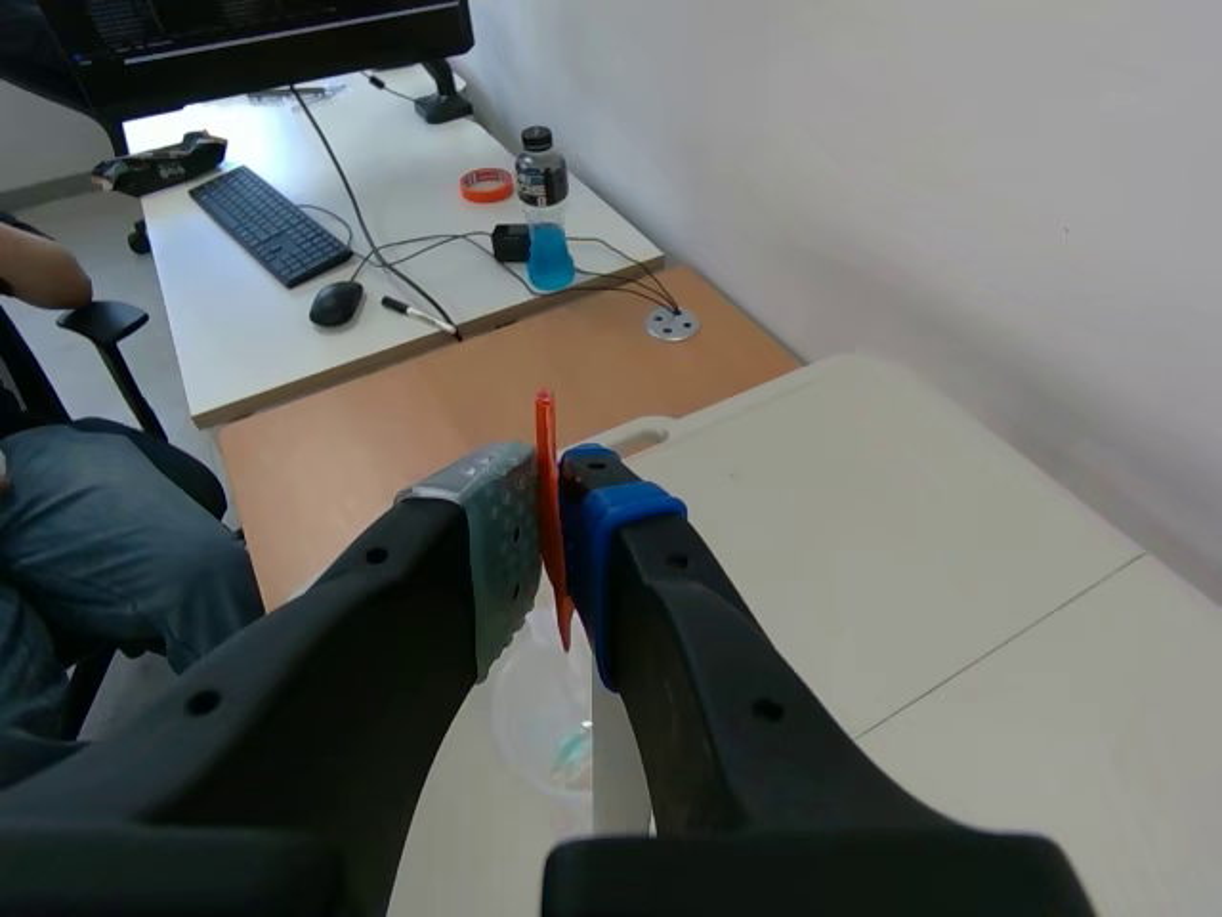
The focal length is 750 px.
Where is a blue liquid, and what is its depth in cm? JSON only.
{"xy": [548, 268], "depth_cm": 110.3}
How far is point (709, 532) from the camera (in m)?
0.530
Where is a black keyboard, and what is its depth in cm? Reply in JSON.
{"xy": [252, 211], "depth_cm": 126.5}
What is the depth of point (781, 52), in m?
0.803
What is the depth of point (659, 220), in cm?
118.1
